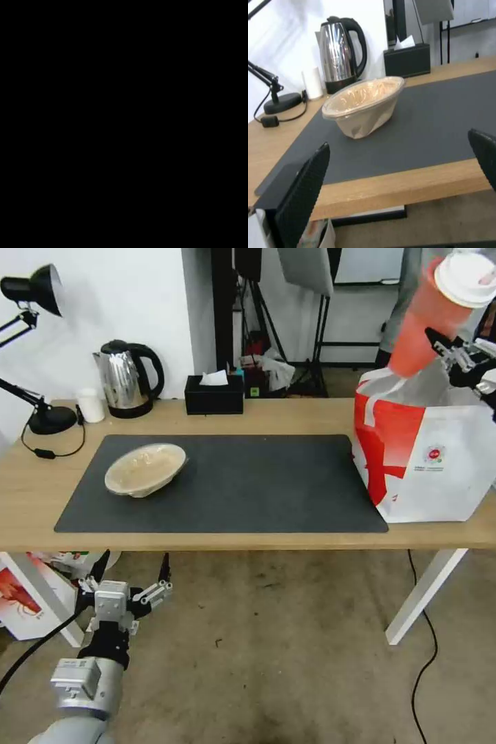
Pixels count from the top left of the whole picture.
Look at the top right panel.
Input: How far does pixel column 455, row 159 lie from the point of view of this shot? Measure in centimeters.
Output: The depth is 24.6 centimeters.
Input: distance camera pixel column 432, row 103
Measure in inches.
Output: Approximately 17.5 inches.
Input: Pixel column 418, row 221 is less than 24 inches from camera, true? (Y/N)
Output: N.
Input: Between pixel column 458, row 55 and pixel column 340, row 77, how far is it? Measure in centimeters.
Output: That's roughly 265.5 centimeters.
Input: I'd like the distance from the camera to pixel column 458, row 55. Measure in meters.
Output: Approximately 2.717 meters.
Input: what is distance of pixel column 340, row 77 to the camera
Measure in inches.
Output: 28.6 inches or so.
